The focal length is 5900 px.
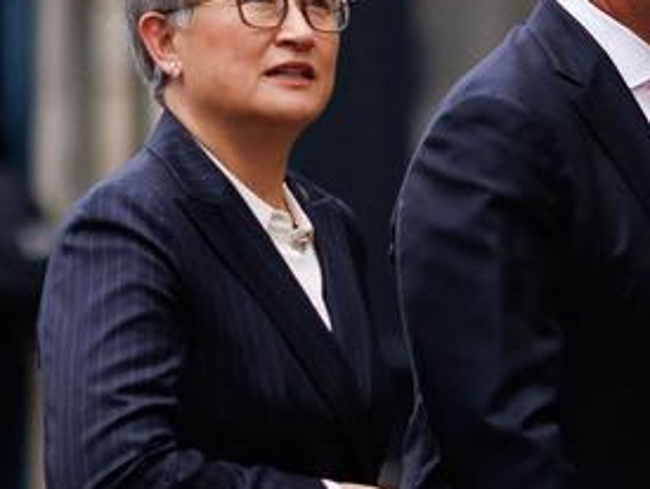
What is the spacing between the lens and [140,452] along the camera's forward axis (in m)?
5.79

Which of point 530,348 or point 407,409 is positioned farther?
point 407,409

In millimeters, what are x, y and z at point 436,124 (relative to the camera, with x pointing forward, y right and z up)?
(6298, 119, 129)

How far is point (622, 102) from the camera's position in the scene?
20.8 ft

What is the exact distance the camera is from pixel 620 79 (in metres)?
6.37

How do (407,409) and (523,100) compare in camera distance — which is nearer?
(523,100)

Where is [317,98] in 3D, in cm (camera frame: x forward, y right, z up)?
(616, -1, 15)

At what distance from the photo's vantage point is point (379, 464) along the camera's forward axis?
6.39m

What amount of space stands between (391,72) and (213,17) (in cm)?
547

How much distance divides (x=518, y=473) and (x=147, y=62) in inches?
25.4

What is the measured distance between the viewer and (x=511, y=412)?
6059 millimetres

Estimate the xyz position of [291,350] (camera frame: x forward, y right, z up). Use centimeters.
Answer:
(606, -3, -11)

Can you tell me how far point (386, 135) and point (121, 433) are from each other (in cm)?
576

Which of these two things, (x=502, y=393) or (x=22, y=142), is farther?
(x=22, y=142)

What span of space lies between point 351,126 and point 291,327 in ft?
17.9

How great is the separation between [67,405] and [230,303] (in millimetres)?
239

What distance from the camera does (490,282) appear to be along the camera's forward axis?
6104 mm

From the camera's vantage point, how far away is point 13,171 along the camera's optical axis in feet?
40.0

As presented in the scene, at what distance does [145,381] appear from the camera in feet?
19.2

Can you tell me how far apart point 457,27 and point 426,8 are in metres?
0.08

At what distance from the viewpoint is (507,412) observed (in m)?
6.06
